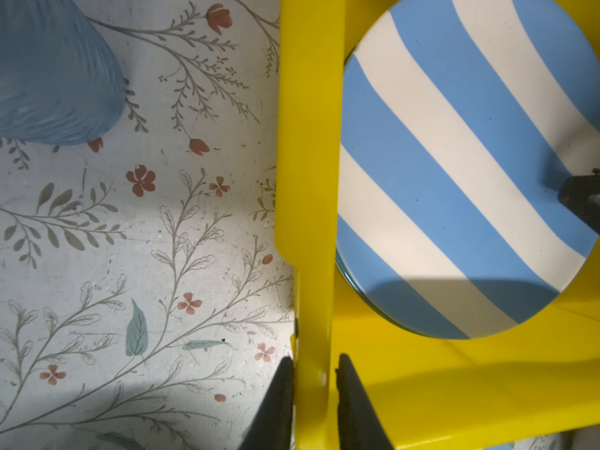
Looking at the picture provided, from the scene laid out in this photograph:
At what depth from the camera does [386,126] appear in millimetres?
139

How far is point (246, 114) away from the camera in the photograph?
6.61 inches

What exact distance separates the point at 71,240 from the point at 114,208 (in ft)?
0.10

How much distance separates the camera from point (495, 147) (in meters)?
0.15

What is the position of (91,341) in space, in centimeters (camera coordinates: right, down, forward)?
(-13.0, 6.8, 16.6)

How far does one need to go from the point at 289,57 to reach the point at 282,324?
0.16 m

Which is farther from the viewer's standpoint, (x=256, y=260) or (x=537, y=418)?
(x=256, y=260)

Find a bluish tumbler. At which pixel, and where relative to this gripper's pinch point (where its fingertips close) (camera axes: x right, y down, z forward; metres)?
(31, 70), offset (-0.098, -0.101, 0.000)

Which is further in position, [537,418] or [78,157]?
[78,157]

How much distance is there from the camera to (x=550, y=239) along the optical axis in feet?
0.54

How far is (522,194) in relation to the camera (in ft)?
0.52

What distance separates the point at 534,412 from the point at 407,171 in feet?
0.41

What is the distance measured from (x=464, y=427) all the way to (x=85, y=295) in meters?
0.21

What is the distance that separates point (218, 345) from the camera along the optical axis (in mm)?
180

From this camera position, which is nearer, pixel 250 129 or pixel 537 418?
pixel 537 418

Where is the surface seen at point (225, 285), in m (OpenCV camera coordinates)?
(-0.050, 0.039, 0.176)

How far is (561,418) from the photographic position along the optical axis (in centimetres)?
11.2

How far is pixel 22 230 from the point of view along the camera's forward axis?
0.15 m
